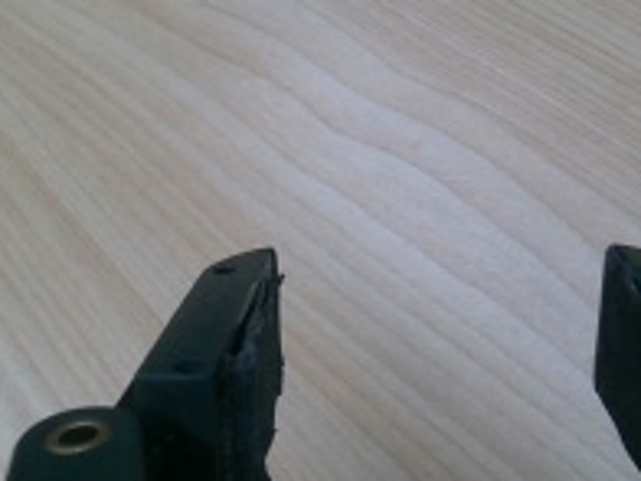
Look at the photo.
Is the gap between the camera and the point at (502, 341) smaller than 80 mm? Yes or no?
no

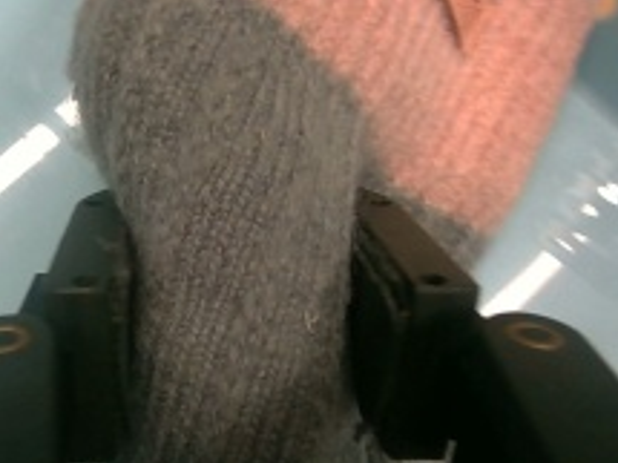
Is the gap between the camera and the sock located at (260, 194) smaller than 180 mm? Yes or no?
yes

